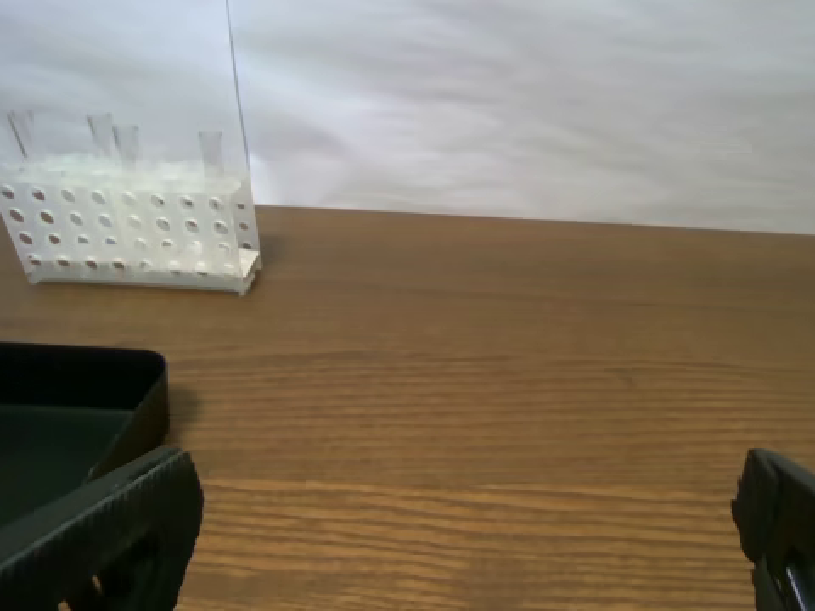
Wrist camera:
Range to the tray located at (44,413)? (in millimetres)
330 millimetres
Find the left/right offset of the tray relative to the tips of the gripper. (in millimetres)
266 millimetres to the left
